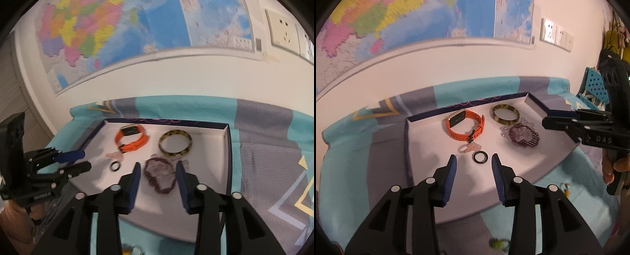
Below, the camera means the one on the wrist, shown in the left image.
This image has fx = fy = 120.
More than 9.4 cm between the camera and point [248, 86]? yes
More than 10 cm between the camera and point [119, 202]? no
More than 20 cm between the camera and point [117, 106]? yes
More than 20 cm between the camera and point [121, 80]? yes
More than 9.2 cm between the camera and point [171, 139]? yes
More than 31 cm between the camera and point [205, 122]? no
